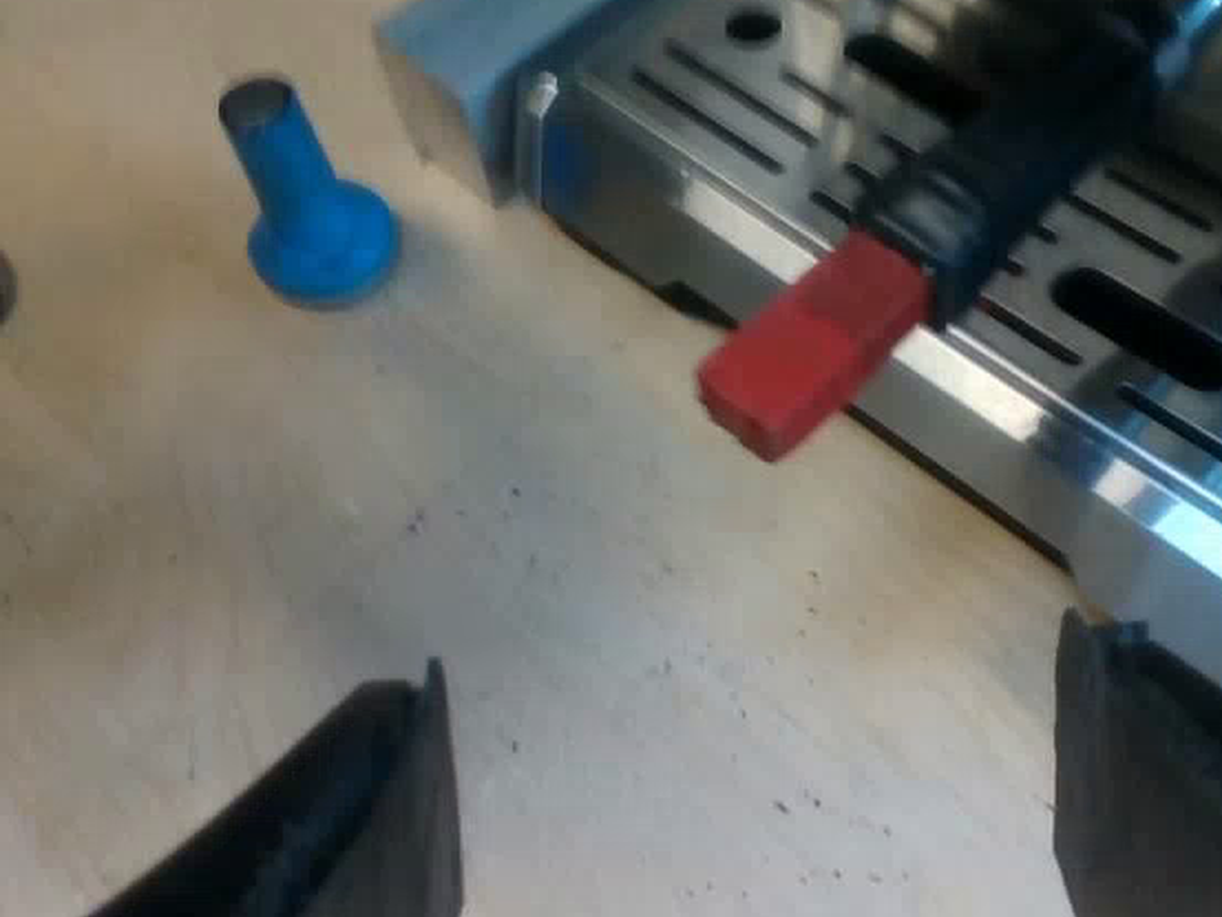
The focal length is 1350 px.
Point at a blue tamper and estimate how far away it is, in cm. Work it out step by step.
Location: (299, 197)
Edges: (218, 111), (368, 296)
Apparent size = sqrt((368 - 218)^2 + (296 - 111)^2) = 238 px
Actual size ≈ 7.8 cm
Depth = focal length * actual size / apparent size = 1350 * 7.8 / 238 = 44.2 cm
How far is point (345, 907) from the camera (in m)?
0.093
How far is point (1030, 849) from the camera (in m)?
0.361
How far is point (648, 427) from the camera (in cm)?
44.3
